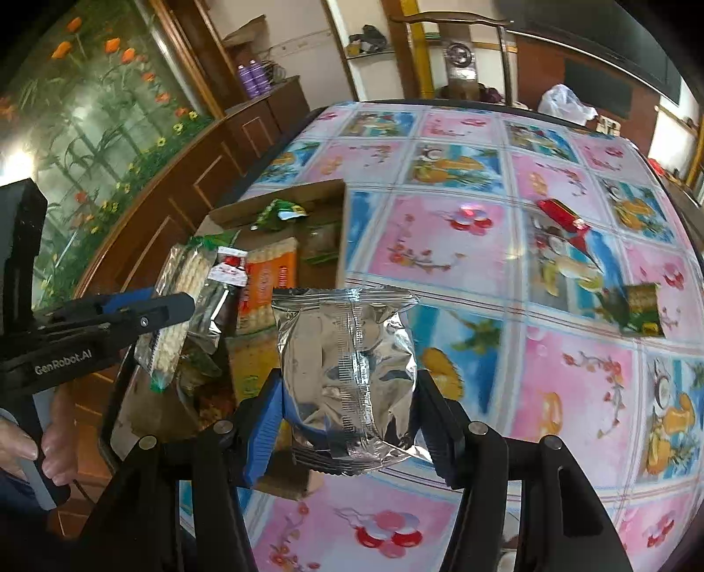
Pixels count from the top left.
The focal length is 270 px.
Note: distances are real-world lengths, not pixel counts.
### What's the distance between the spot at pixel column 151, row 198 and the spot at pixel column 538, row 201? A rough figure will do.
114 cm.

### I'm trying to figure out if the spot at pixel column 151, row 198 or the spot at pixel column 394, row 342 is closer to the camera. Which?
The spot at pixel column 394, row 342.

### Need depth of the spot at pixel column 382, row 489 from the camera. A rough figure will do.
16 cm.

